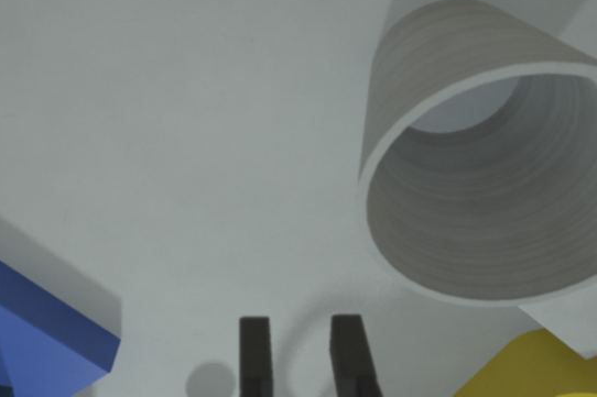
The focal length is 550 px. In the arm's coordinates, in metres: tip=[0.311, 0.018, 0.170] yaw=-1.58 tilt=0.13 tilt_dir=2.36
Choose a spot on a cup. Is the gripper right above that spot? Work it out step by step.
Cup: pixel (479, 158)
Spot straight below the gripper: (299, 75)
Gap right in the image ≈ 0.069 m
Gap up in the image ≈ -0.023 m
Image right, in the arm's axes = (cos(yaw), sin(yaw)) = (cos(-1.58), sin(-1.58)) = (-0.009, -1.000)
Image up, in the arm's axes = (-sin(yaw), cos(yaw)) = (1.000, -0.009)
Move = gap right · image right + gap up · image up = 0.069 · (-0.009, -1.000) + (-0.023) · (1.000, -0.009) = (-0.024, -0.069) m
Goal = tip + move = (0.311, 0.018) + (-0.024, -0.069) = (0.287, -0.051) m
Length of the move = √((-0.024)² + (-0.069)²) = 0.073 m
Lined up (within 0.02 m)? 0.073 ≥ 0.02, so no
